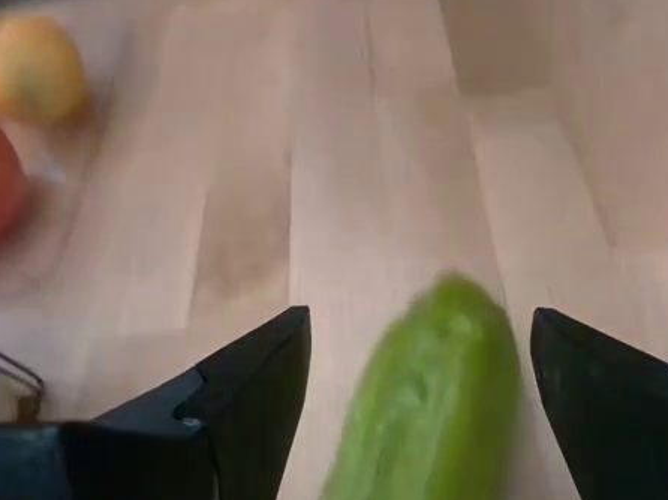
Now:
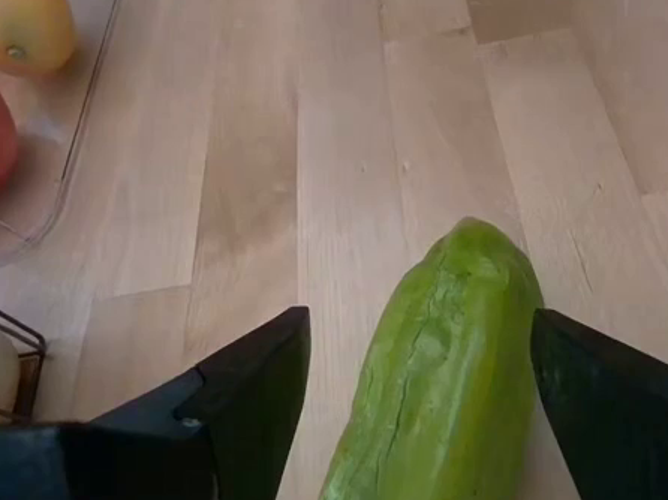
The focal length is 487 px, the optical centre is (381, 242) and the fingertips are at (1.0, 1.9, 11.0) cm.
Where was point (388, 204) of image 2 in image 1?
[376, 258]
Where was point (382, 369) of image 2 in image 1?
[365, 418]
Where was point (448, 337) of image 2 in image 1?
[427, 390]
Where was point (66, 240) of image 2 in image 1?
[67, 283]
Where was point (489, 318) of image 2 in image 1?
[464, 373]
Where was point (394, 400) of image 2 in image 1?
[375, 448]
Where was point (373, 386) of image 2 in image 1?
[356, 434]
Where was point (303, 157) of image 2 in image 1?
[296, 210]
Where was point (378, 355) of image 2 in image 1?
[361, 405]
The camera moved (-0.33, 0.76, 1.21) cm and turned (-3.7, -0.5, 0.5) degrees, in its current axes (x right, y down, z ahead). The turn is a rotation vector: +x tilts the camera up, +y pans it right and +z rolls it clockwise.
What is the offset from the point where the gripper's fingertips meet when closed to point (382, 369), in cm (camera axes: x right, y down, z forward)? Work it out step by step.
Same point in image 1: (365, 418)
Lens distortion: small
With the camera's turn undone = (365, 418) rotated by (3.7, 0.5, -0.5) degrees = (371, 383)
Shift in y = 383 - 369 = 14 px
Pixels from centre = 383 - 242 = 141 px
Depth = (focal length × move down - pixels from centre × move ahead) / shift = (487 × 0.76 - 141 × 1.21) / 14 = (370.12 - 170.61) / 14 = 199.51 / 14 = 14.3 cm
Right of the camera = (x - centre x) × depth / focal length = (382 - 381) × 14.3 / 487 = 0.0 cm
Down from the camera = (y - centre y) × depth / focal length = (369 - 242) × 14.3 / 487 = 3.7 cm
From the fingertips = (right, down, depth) - fingertips = (0.0, 3.7, 14.3) - (1.0, 1.9, 11.0) = (-1.0, 1.8, 3.3) cm
Would the fingertips close on that exact spot? no
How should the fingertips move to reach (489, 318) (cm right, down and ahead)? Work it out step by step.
Same point in image 1: (464, 373)
Lens distortion: small
With the camera's turn undone = (464, 373) rotated by (3.7, 0.5, -0.5) degrees = (468, 339)
Shift in x = 468 - 489 = -21 px
Pixels from centre = 468 - 381 = 87 px
Depth = (focal length × move right - pixels from centre × move ahead) / shift = (487 × (-0.33) - 87 × 1.21) / (-21) = (-160.71 - 105.27) / (-21) = -265.98 / (-21) = 12.7 cm
Right of the camera = (x - centre x) × depth / focal length = (489 - 381) × 12.7 / 487 = 2.8 cm
Down from the camera = (y - centre y) × depth / focal length = (318 - 242) × 12.7 / 487 = 2.0 cm
From the fingertips = (right, down, depth) - fingertips = (2.8, 2.0, 12.7) - (1.0, 1.9, 11.0) = (1.8, 0.1, 1.7) cm
Would the fingertips close on that exact spot? no
